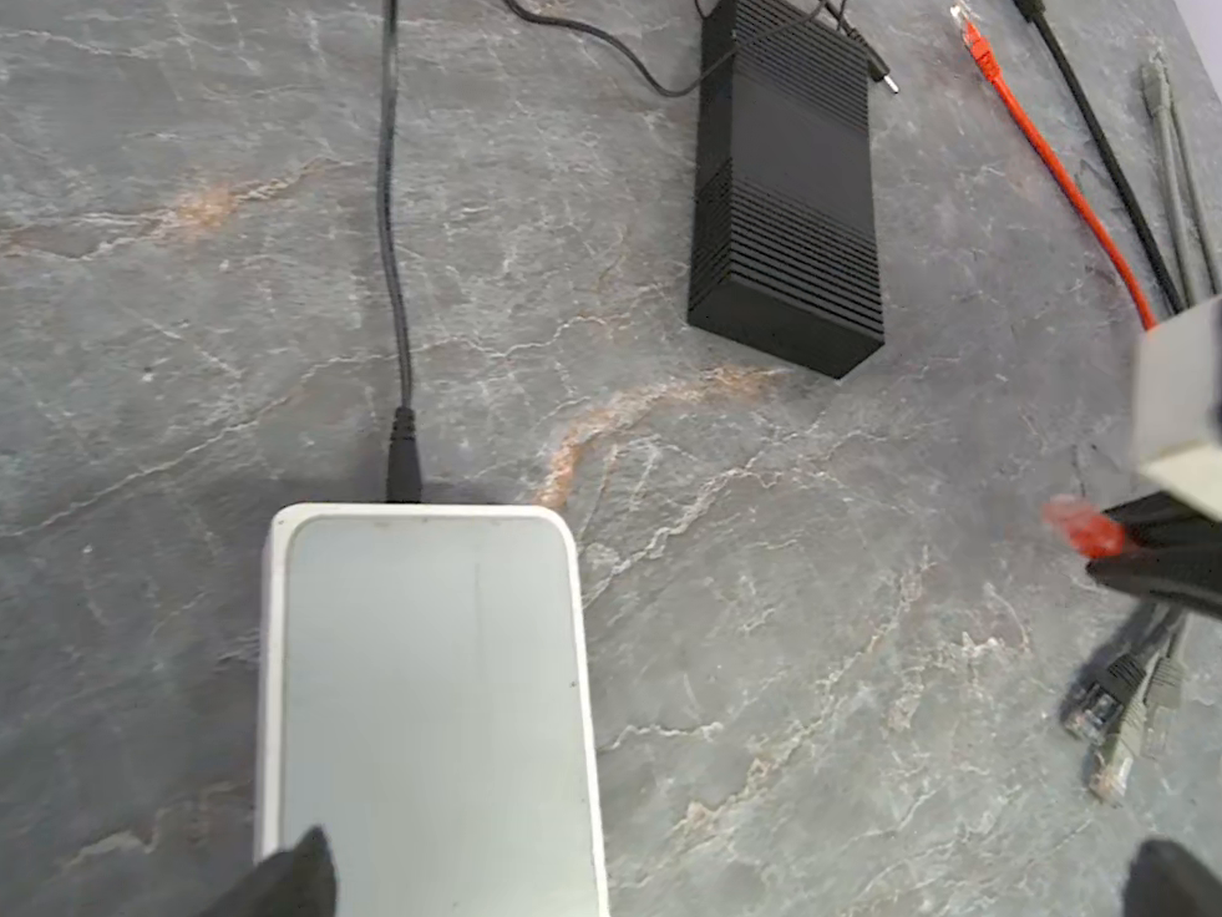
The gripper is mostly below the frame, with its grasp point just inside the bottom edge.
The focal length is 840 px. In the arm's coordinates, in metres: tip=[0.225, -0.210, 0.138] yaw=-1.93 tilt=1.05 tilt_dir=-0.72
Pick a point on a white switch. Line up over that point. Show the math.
White switch: pixel (434, 761)
Spot straight below the gripper: (433, 905)
Offset right in the picture ~ -0.004 m
Offset up in the picture ~ 0.026 m
Picture right, in the arm's axes = (cos(yaw), sin(yaw)) = (cos(-1.93), sin(-1.93)) = (-0.352, -0.936)
Picture up, in the arm's axes = (-sin(yaw), cos(yaw)) = (0.936, -0.352)
Move = offset right * picture right + offset up * picture up = -0.004 * (-0.352, -0.936) + 0.026 * (0.936, -0.352) = (0.026, -0.005) m
Target = tip + move = (0.225, -0.210) + (0.026, -0.005) = (0.251, -0.215) m
Distance to move = sqrt(0.026**2 + (-0.005)**2) = 0.026 m
Lined up to begin with (within 0.02 m)? 0.026 >= 0.02, so no
